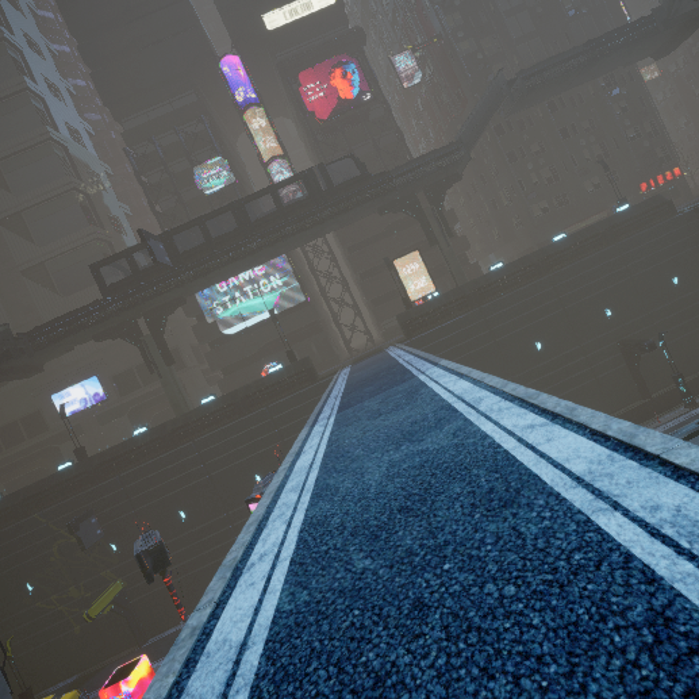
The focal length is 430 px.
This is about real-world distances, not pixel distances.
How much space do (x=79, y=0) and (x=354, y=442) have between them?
56892 mm

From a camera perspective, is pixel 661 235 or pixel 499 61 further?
pixel 499 61

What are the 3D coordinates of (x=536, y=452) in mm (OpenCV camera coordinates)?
(2055, 1114, 4661)

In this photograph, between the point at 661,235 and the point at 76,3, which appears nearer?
the point at 661,235

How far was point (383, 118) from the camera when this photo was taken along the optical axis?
136 feet

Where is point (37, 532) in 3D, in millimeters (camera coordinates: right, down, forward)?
(-22706, 13240, 34476)

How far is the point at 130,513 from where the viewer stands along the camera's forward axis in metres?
34.2

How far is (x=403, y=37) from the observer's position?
49883 mm

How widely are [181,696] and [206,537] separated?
33.8 m

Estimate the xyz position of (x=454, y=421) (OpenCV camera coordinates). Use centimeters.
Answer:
(177, 117, 713)

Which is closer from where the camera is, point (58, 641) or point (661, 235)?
point (661, 235)

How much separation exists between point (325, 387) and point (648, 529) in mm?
30781

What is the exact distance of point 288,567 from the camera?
4929 millimetres

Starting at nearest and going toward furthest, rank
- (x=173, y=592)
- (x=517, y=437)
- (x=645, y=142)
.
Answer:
(x=517, y=437)
(x=173, y=592)
(x=645, y=142)

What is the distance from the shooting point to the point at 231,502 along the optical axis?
3414 centimetres

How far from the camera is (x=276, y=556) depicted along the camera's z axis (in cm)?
537

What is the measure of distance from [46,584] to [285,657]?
41.0 metres

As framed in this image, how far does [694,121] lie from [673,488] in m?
95.2

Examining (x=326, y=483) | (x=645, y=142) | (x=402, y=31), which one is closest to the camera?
(x=326, y=483)

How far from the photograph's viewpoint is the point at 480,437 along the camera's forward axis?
19.3ft

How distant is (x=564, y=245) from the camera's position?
32830 mm

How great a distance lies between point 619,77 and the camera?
134ft

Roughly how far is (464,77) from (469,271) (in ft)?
64.0
